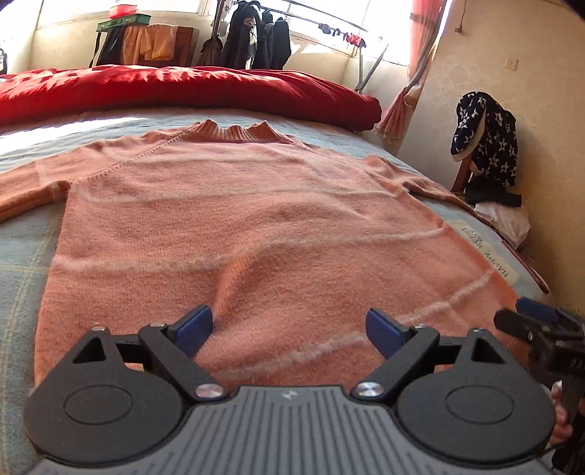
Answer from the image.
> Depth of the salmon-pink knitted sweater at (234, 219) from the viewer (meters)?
The camera is 0.223 meters from the salmon-pink knitted sweater at (234, 219).
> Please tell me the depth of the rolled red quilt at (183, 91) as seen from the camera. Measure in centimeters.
59.2 centimeters.
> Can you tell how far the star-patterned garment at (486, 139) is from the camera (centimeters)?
The depth is 93.2 centimeters.
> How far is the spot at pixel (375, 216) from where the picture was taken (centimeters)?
About 30.1 centimeters.
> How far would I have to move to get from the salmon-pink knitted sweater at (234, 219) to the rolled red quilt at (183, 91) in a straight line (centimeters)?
Around 58.0 centimeters.
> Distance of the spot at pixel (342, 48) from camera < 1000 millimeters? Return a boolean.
false
